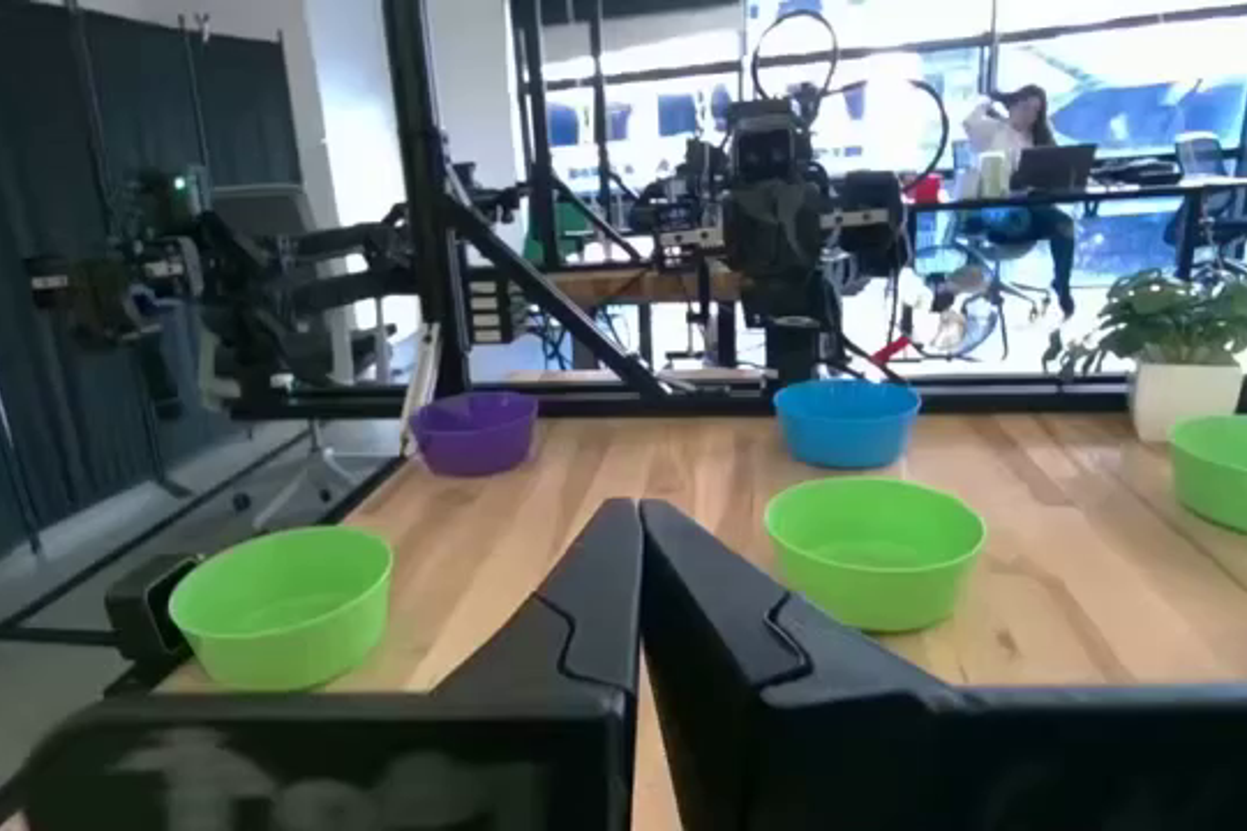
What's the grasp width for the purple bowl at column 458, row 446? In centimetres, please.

10.1 cm wide.

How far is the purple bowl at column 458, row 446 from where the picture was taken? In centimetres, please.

I'd estimate 65.3 cm.

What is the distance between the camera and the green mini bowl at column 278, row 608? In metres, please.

Close to 0.459 m.

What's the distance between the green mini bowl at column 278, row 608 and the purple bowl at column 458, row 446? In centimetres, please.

Around 22.8 cm, point to point.

